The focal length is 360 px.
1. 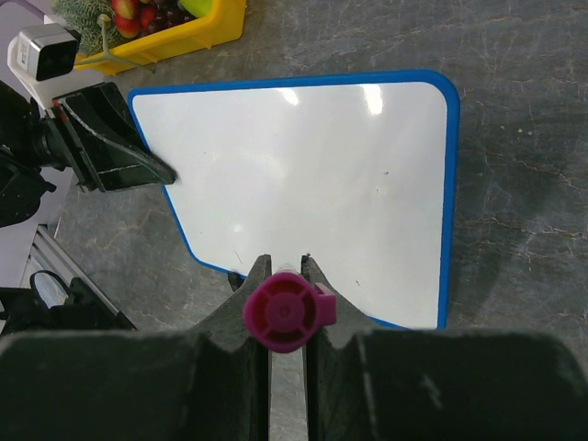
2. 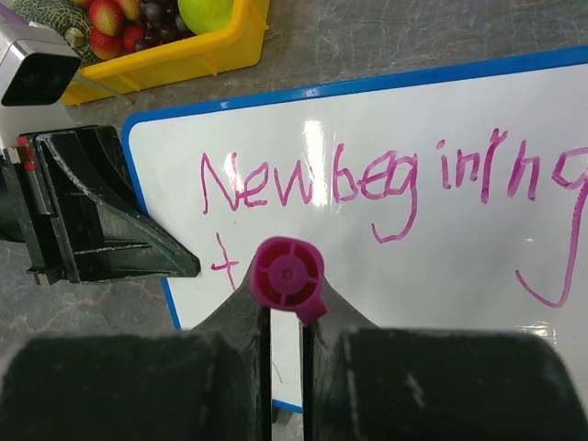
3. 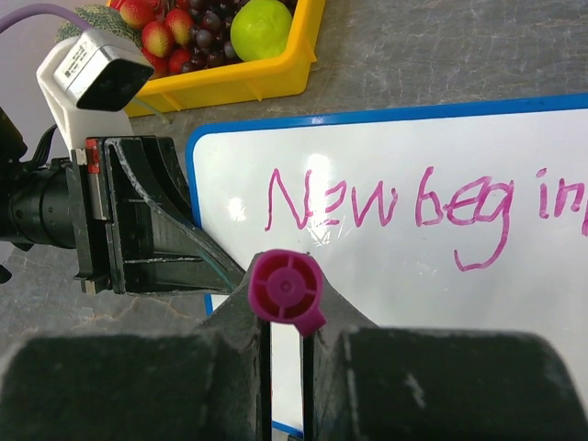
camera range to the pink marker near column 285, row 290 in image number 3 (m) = 0.078
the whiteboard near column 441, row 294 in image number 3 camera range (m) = 0.178
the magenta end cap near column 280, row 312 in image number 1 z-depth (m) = 0.076
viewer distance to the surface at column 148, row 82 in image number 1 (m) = 0.596
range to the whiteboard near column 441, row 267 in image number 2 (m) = 0.168
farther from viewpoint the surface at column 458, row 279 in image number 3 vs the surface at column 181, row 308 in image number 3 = surface at column 181, row 308 in image number 3
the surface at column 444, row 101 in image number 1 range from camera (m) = 0.191
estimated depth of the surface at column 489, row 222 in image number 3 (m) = 0.160
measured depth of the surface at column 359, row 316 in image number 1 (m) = 0.088
